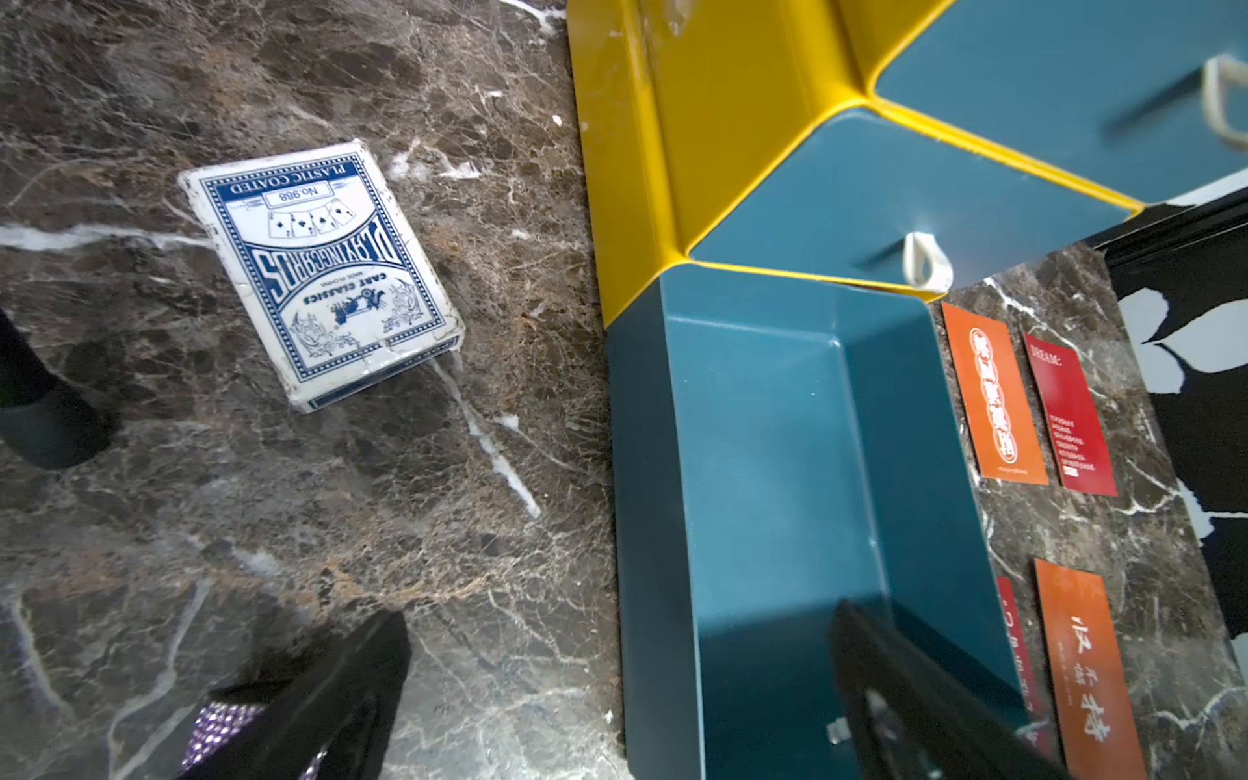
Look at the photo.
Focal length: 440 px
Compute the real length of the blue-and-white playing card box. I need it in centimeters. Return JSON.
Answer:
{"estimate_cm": 9.3}
